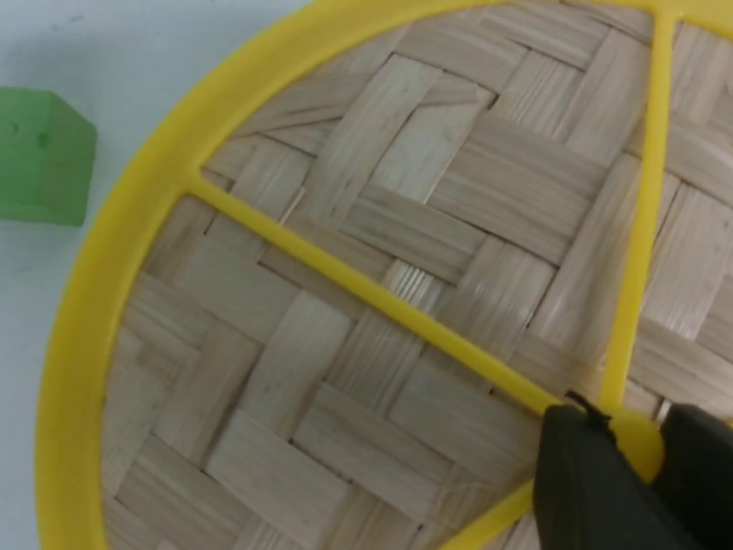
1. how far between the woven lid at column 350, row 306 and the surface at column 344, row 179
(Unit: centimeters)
Somewhere around 2.9 centimeters.
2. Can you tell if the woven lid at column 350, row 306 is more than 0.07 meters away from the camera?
yep
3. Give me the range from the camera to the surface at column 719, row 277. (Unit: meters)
The camera is 0.148 meters from the surface at column 719, row 277.
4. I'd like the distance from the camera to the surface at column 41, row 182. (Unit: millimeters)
It's 200 millimeters away.
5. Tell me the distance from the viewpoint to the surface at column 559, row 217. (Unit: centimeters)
Somewhere near 14.9 centimeters.
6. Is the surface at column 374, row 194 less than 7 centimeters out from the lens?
nope
